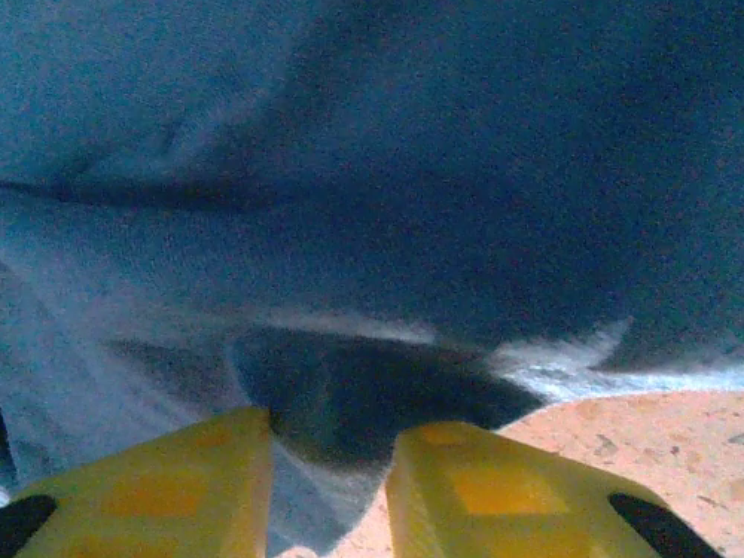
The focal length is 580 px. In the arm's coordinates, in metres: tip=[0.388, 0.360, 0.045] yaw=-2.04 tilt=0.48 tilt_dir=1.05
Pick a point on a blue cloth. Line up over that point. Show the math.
Blue cloth: at (360, 51)
Spot straight below the gripper: (326, 435)
Gap right in the image ≈ -0.005 m, ignoring height (the point only appears right of the landing spot because of the viewpoint)
Gap up in the image ≈ 0.056 m
Image right, in the arm's axes = (cos(yaw), sin(yaw)) = (cos(-2.04), sin(-2.04)) = (-0.452, -0.892)
Image up, in the arm's axes = (-sin(yaw), cos(yaw)) = (0.892, -0.452)
Move = gap right * image right + gap up * image up = -0.005 * (-0.452, -0.892) + 0.056 * (0.892, -0.452) = (0.052, -0.021) m
Target = tip + move = (0.388, 0.360) + (0.052, -0.021) = (0.440, 0.339) m
Length of the move = sqrt(0.052^2 + (-0.021)^2) = 0.056 m
Lined up before the move (within 0.02 m)? 0.056 >= 0.02, so no
